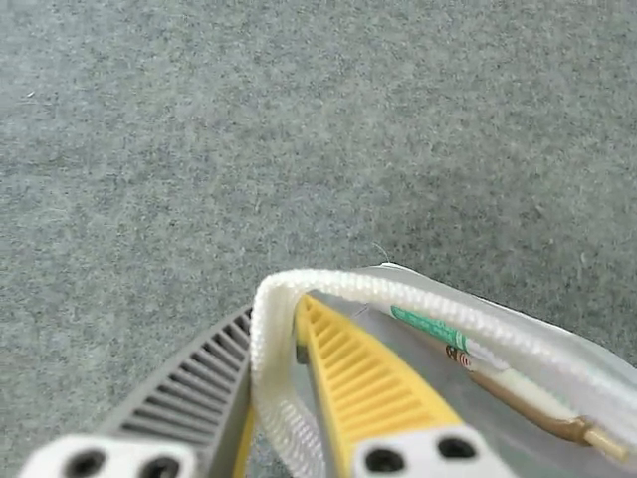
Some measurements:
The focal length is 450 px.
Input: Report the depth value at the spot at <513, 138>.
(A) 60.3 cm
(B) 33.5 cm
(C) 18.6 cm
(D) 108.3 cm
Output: (B)
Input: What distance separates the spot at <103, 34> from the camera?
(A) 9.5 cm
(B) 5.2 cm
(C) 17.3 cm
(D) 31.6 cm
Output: (D)
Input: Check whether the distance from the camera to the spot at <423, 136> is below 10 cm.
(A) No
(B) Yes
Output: (A)
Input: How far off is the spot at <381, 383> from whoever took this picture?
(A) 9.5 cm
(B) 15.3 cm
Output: (A)
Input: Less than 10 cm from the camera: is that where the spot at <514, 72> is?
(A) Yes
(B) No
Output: (B)
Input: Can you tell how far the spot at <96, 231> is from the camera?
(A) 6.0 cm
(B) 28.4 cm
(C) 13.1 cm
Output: (B)
